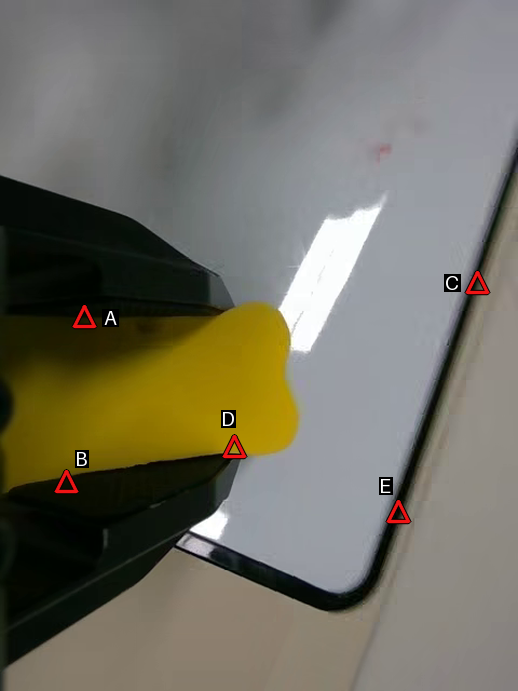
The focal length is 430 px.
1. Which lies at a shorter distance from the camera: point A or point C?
point A
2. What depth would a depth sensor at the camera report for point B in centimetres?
8
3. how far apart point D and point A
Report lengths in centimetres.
4
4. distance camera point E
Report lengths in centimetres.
11
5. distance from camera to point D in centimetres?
9
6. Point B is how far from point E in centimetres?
8
